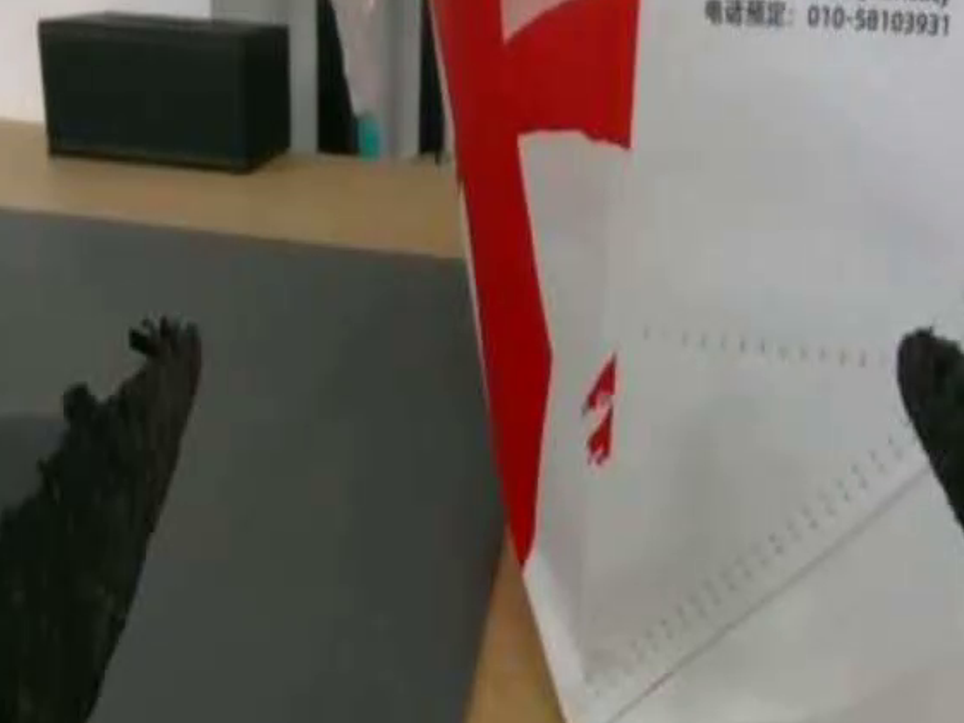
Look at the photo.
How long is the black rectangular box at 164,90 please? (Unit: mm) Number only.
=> 225
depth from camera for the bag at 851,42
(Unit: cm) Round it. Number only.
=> 20
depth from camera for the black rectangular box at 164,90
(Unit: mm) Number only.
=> 771
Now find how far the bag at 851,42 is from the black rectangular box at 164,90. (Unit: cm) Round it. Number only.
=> 70
